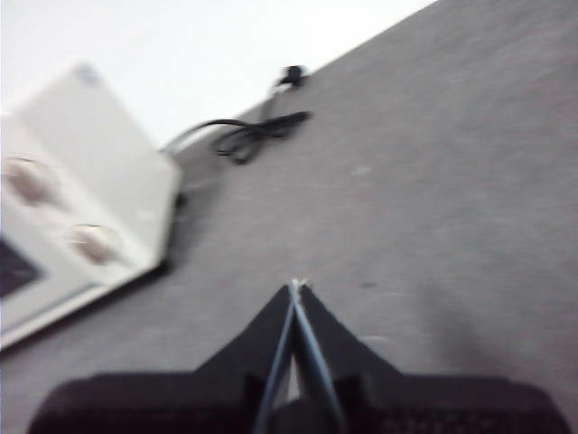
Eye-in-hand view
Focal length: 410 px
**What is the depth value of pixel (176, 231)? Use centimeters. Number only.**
50.1

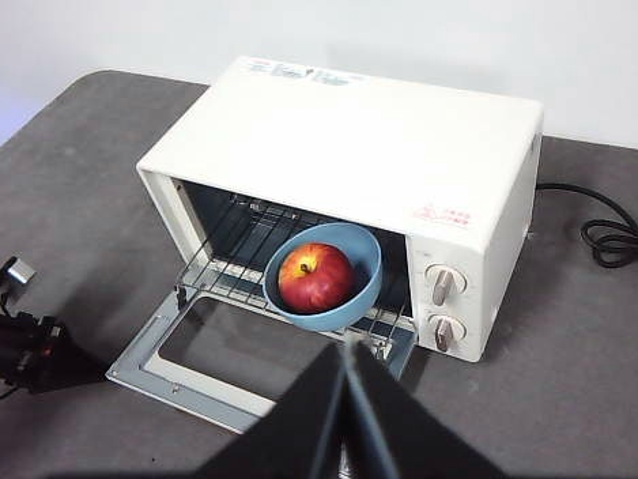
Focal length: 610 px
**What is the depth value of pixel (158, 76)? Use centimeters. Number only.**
113.0

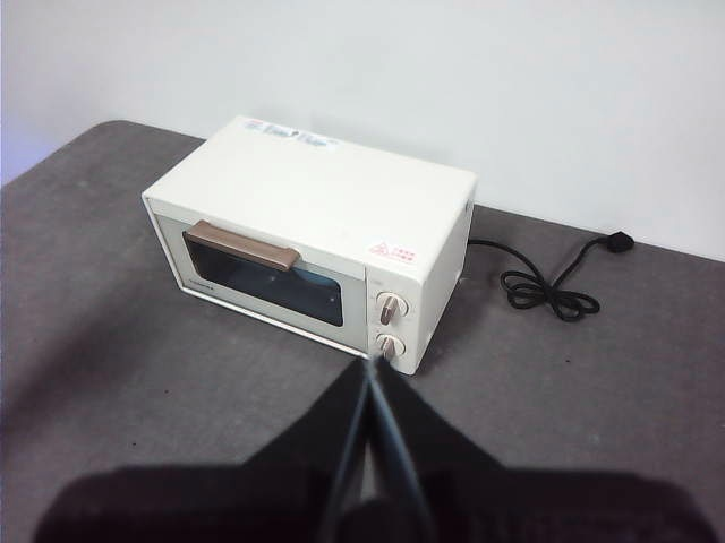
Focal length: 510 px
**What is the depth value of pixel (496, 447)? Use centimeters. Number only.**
60.5

